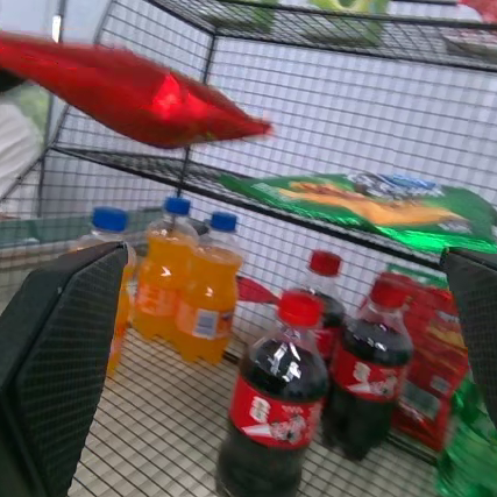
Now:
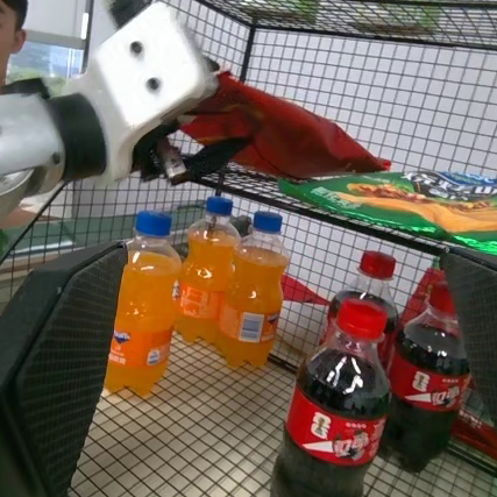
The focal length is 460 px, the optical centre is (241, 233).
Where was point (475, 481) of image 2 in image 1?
[414, 469]
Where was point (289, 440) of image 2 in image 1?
[231, 426]
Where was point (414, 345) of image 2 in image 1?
[356, 337]
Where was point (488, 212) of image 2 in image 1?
[415, 209]
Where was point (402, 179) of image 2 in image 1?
[343, 180]
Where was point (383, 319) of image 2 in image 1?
[319, 309]
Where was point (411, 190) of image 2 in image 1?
[350, 189]
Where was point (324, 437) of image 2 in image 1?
[262, 420]
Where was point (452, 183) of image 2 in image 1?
[389, 184]
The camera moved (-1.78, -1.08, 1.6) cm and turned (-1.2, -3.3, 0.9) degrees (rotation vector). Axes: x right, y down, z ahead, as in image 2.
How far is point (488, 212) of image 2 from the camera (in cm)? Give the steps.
Match in image 1: (415, 209)
Lens distortion: small
Without the rotation = (415, 209) rotated by (1.2, 3.3, -0.9) degrees = (446, 196)
Disparity in x = 446 − 488 = -42 px
Pixels from centre = 446 − 241 = 205 px
Depth = (focal length × move right − pixels from centre × move ahead) ÷ disparity = (460 × (-1.78) − 205 × 1.6) ÷ (-42) = (-818.8 − 328) ÷ (-42) = -1146.8 ÷ (-42) = 27.3 cm
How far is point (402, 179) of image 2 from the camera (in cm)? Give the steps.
Match in image 1: (343, 180)
Lens distortion: small
Without the rotation = (343, 180) rotated by (1.2, 3.3, -0.9) degrees = (371, 168)
Disparity in x = 371 − 402 = -31 px
Pixels from centre = 371 − 241 = 130 px
Depth = (focal length × move right − pixels from centre × move ahead) ÷ disparity = (460 × (-1.78) − 130 × 1.6) ÷ (-31) = (-818.8 − 208) ÷ (-31) = -1026.8 ÷ (-31) = 33.1 cm
